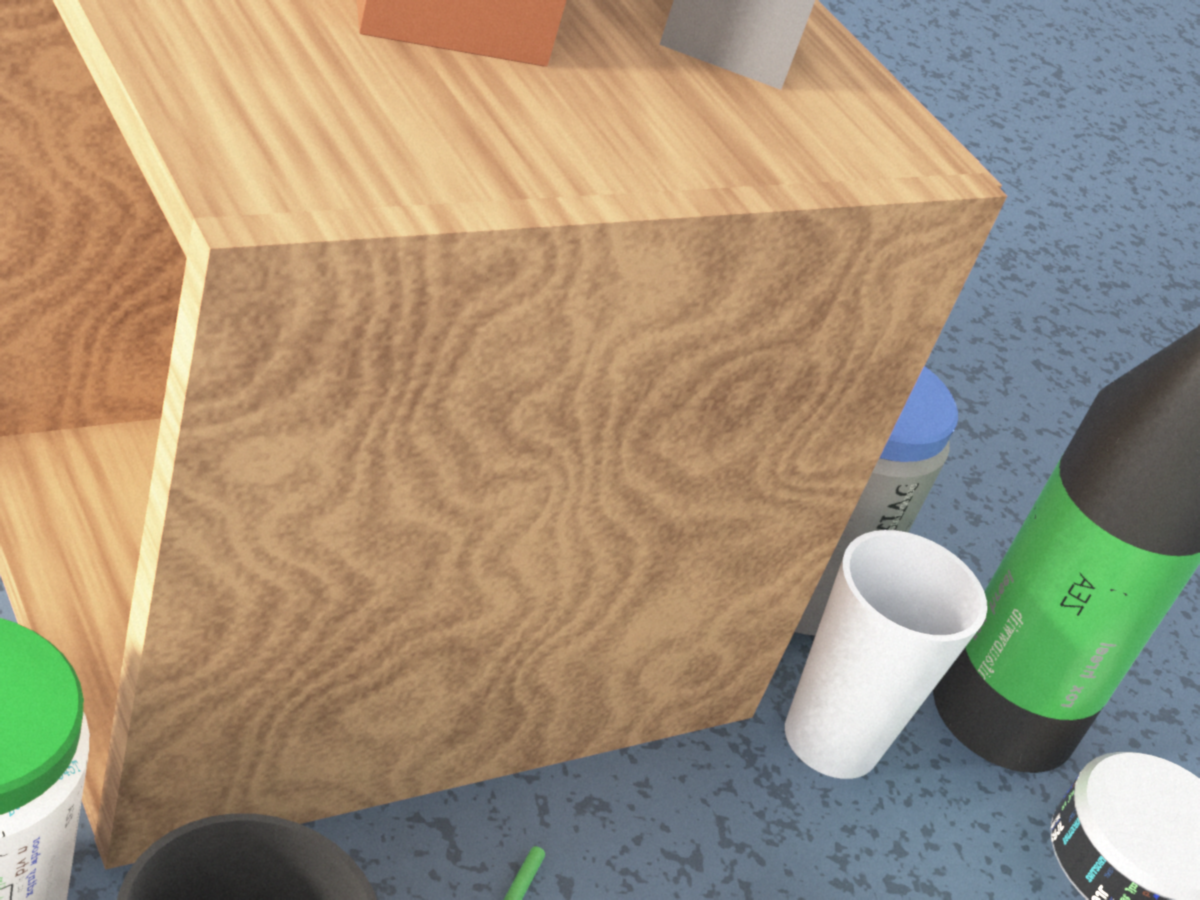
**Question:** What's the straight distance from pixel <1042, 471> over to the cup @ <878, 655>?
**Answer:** 0.33 m

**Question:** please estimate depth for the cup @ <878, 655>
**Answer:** 0.80 m

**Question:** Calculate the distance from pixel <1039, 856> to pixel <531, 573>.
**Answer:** 0.31 m

